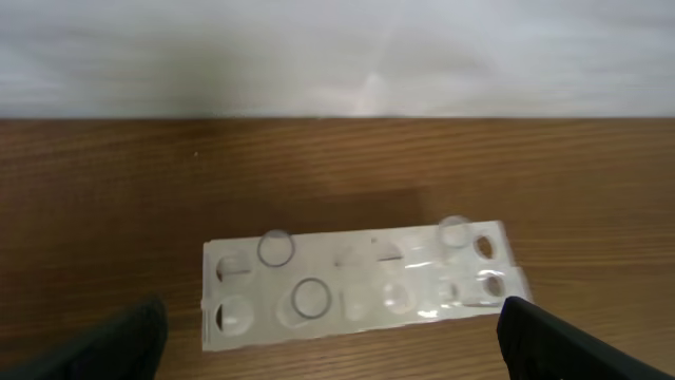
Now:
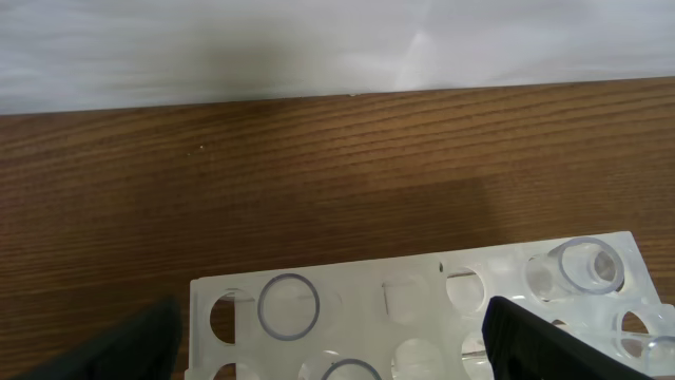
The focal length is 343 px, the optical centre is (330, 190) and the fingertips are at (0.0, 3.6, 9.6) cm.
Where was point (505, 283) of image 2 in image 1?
[417, 253]
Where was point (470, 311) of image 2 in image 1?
[392, 269]
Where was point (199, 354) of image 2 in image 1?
[210, 289]
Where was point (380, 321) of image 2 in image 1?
[331, 271]
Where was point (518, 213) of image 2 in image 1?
[444, 216]
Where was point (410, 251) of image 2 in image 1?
[354, 229]
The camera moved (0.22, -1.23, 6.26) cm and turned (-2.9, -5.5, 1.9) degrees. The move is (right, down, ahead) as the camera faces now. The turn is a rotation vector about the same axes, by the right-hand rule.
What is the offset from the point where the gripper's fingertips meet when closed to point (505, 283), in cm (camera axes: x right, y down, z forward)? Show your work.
Match in image 1: (417, 253)
Lens distortion: small
With the camera's turn undone = (417, 253) rotated by (2.9, 5.5, -1.9) degrees = (454, 233)
Parallax in x = 454 - 505 = -51 px
Pixels from centre = 454 - 330 = 124 px
Depth = (focal length × move right - pixels from centre × move ahead) / parallax = (343 × 0.22 - 124 × 6.26) / (-51) = (75.46 - 776.24) / (-51) = -700.78 / (-51) = 13.7 cm
Right of the camera = (x - centre x) × depth / focal length = (505 - 330) × 13.7 / 343 = 7.0 cm
Down from the camera = (y - centre y) × depth / focal length = (283 - 190) × 13.7 / 343 = 3.7 cm
Offset = (right, down, depth) - fingertips = (7.0, 3.7, 13.7) - (0.0, 3.6, 9.6) = (7.0, 0.1, 4.1) cm
Between the fingers? no
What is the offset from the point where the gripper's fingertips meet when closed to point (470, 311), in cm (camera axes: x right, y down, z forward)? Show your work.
Match in image 1: (392, 269)
Lens distortion: small
With the camera's turn undone = (392, 269) rotated by (2.9, 5.5, -1.9) degrees = (428, 250)
Parallax in y = 250 - 311 = -61 px
Pixels from centre = 250 - 190 = 60 px
Depth = (focal length × move down - pixels from centre × move ahead) / parallax = (343 × (-1.23) - 60 × 6.26) / (-61) = (-421.89 - 375.6) / (-61) = -797.49 / (-61) = 13.1 cm
Right of the camera = (x - centre x) × depth / focal length = (470 - 330) × 13.1 / 343 = 5.3 cm
Down from the camera = (y - centre y) × depth / focal length = (311 - 190) × 13.1 / 343 = 4.6 cm
Offset = (right, down, depth) - fingertips = (5.3, 4.6, 13.1) - (0.0, 3.6, 9.6) = (5.3, 1.0, 3.5) cm
Between the fingers? no
